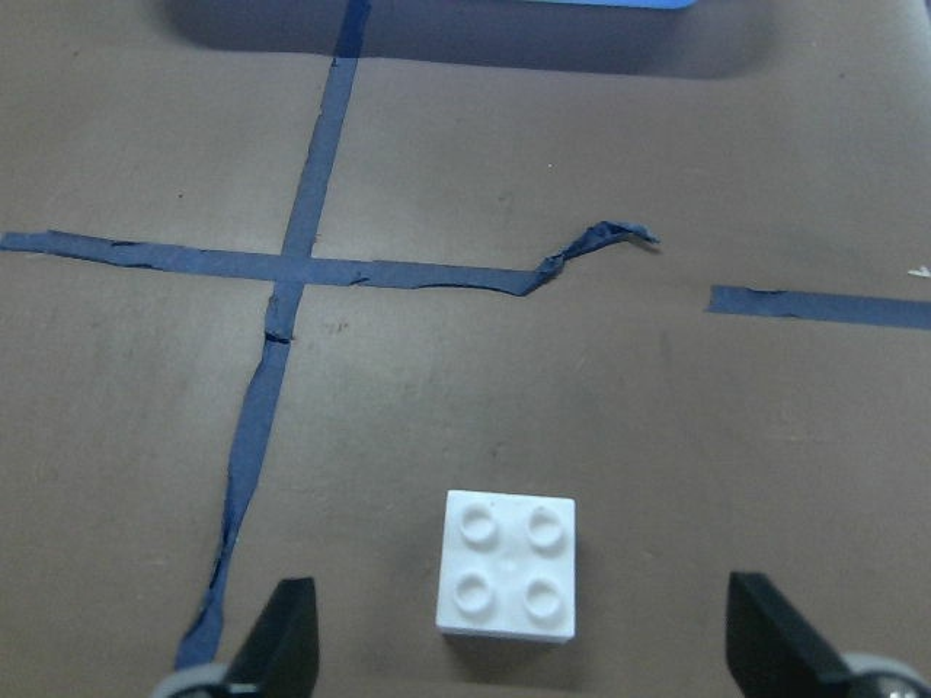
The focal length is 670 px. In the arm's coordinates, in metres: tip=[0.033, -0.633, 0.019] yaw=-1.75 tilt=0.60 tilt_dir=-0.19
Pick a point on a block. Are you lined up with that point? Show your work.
Block: pixel (509, 544)
Spot straight below the gripper: (519, 597)
Gap right in the picture ≈ -0.002 m
Gap up in the picture ≈ 0.012 m
Picture right, in the arm's axes = (cos(yaw), sin(yaw)) = (cos(-1.75), sin(-1.75)) = (-0.178, -0.984)
Picture up, in the arm's axes = (-sin(yaw), cos(yaw)) = (0.984, -0.178)
Move = gap right × picture right + gap up × picture up = -0.002 × (-0.178, -0.984) + 0.012 × (0.984, -0.178) = (0.012, 0.000) m
New position = tip + move = (0.033, -0.633) + (0.012, 0.000) = (0.045, -0.633) m
Length of the move = √(0.012² + 0.000²) = 0.012 m
Lined up (within 0.02 m)? 0.012 < 0.02, so yes
